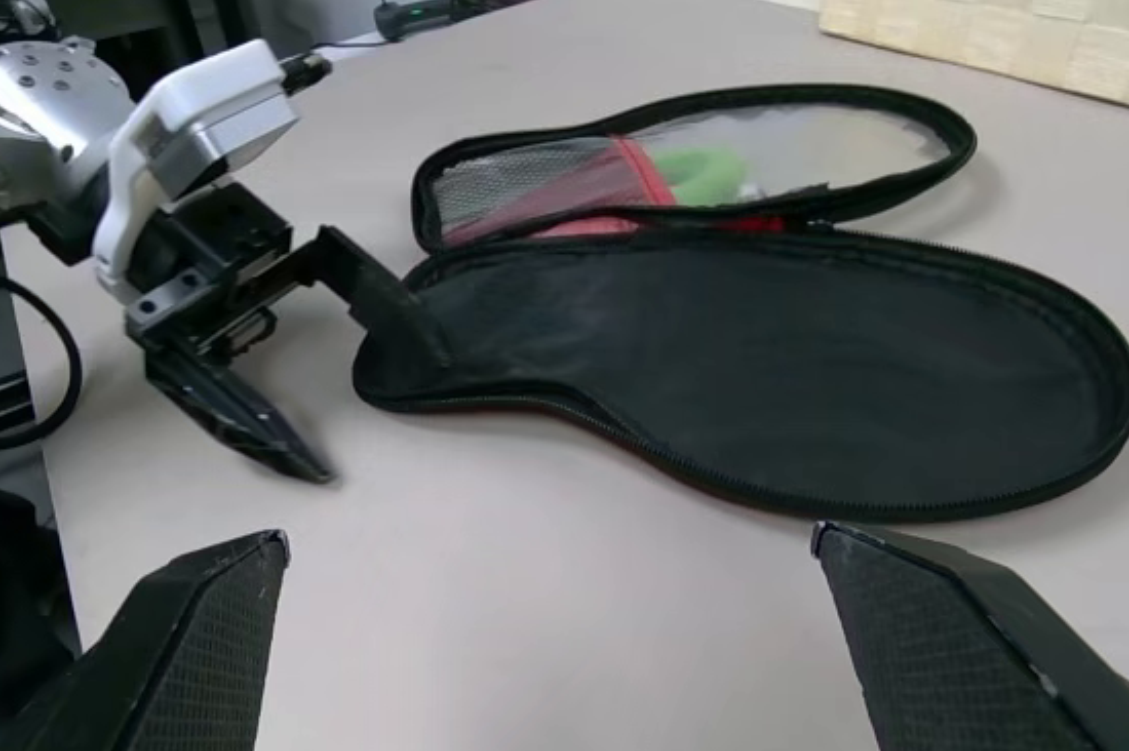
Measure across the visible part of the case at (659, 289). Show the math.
True size ~ 26.1 cm
Edge pixels: (412, 274), (1106, 318)
Size in pixels = sqrt((1106 - 412)**2 + (318 - 274)**2) = 695 px
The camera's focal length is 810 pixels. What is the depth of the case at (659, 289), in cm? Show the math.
Depth = focal length * true size / size in pixels = 810 * 26.1 / 695 = 30.4 cm
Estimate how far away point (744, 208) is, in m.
0.348
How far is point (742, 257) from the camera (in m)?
0.343
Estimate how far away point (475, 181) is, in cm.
44.7
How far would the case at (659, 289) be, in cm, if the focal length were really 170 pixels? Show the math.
Depth = focal length * true size / size in pixels = 170 * 26.1 / 695 = 6.4 cm
